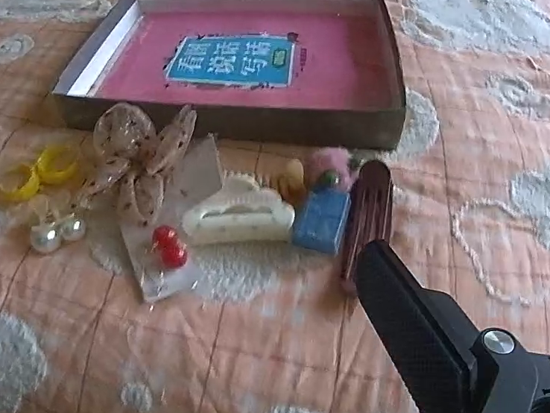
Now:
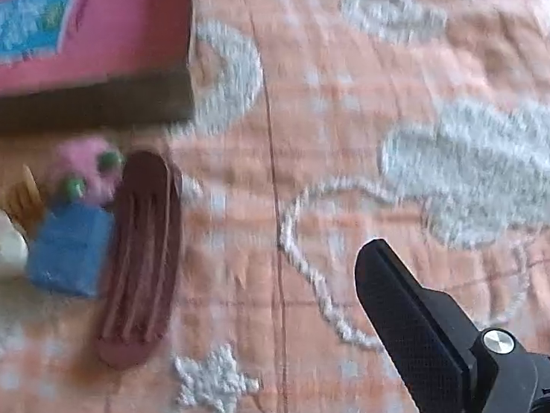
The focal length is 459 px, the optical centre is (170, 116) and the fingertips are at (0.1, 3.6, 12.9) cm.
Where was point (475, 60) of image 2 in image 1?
out of view
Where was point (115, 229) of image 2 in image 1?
[354, 210]
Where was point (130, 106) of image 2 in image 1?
[351, 134]
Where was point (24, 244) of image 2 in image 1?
[293, 212]
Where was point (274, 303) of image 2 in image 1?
[450, 267]
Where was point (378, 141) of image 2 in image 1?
[509, 178]
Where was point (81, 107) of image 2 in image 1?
[312, 129]
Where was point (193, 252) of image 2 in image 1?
[398, 232]
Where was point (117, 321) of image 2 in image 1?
[352, 270]
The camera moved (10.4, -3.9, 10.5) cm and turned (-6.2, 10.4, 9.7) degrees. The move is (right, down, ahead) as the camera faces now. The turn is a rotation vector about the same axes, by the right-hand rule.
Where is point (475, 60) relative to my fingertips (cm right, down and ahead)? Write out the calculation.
Match in image 1: out of view, so can't triangulate
Depth by eye ≈ 25.7 cm
Right of the camera ≈ 20.5 cm
Down from the camera ≈ -3.7 cm
From the fingertips = (right, down, depth) − fingertips = (20.5, -3.7, 25.7) − (0.1, 3.6, 12.9) = (20.4, -7.3, 12.8) cm
Would the fingertips close on that exact spot? no
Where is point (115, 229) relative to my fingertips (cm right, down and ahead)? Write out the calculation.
Match in image 1: (354, 210)
Lens distortion: too large to triangulate
Depth by eye ≈ 20.9 cm
Right of the camera ≈ -2.6 cm
Down from the camera ≈ 5.3 cm
From the fingertips = (right, down, depth) − fingertips = (-2.6, 5.3, 20.9) − (0.1, 3.6, 12.9) = (-2.7, 1.7, 8.0) cm
Would the fingertips close on that exact spot? no
